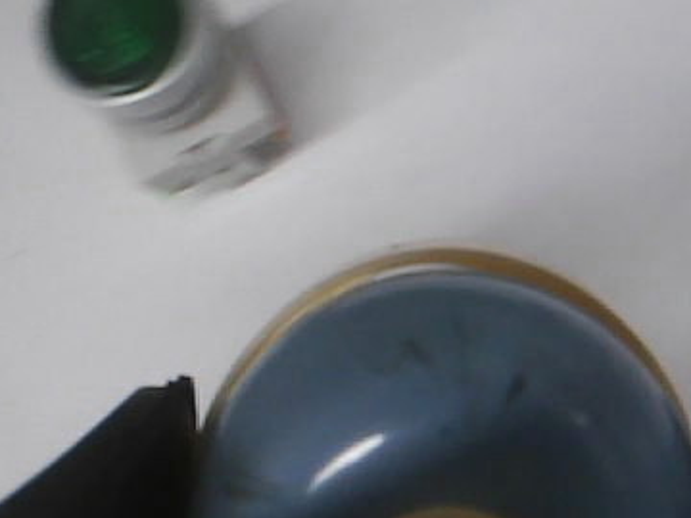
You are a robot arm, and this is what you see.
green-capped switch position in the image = (137, 58)
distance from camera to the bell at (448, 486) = 8.6 centimetres.
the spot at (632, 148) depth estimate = 23.7 centimetres.
